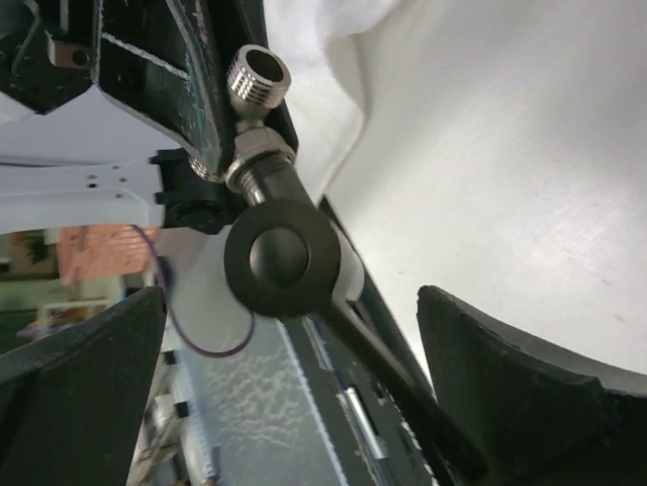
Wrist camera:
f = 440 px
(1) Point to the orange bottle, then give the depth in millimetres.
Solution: I can't tell, because I don't see any orange bottle.
(2) What's the distance from my viewpoint to the point at (526, 246)? Answer in a sentence.
Solution: The point at (526, 246) sits about 304 mm away.
(3) Looking at this photo, what's the depth of the point at (492, 80)? Answer in a sentence.
Solution: It's 320 mm away.
(4) Tell me the distance between the camera and the round dark knob at (281, 258). Answer in a sentence.
Solution: The depth is 101 mm.
